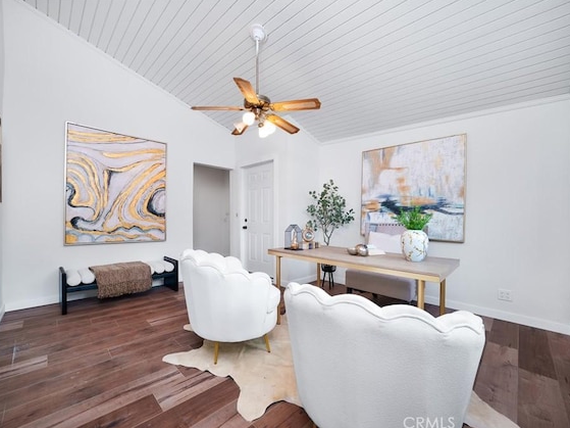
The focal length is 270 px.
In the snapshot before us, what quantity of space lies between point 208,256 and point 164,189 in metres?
2.19

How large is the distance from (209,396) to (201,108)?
7.26 feet

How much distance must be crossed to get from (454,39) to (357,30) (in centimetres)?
82

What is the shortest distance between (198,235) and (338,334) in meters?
5.41

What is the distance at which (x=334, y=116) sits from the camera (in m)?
3.84

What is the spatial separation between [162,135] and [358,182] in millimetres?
3110

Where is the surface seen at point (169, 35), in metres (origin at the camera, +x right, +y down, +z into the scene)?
(-1.32, -2.03, 3.01)

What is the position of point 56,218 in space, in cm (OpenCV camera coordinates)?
(-284, 5, 322)

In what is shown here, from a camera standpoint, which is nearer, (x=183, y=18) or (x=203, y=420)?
(x=203, y=420)

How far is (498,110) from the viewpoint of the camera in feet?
10.0

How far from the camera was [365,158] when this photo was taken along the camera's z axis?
13.4ft

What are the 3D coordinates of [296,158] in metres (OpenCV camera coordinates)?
(0.16, -0.87, 4.25)

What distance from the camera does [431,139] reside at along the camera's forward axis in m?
3.48

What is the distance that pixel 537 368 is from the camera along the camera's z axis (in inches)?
82.3

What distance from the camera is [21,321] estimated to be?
104 inches

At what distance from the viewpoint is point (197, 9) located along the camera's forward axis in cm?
262

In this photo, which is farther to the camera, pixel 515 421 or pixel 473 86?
pixel 473 86

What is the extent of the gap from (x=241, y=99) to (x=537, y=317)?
14.3 feet

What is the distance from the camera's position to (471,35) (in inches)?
90.5

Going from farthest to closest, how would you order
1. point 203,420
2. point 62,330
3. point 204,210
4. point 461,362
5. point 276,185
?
1. point 204,210
2. point 276,185
3. point 62,330
4. point 203,420
5. point 461,362

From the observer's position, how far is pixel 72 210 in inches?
130

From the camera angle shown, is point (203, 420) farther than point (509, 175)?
No

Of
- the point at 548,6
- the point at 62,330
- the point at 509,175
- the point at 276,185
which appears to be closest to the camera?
the point at 548,6
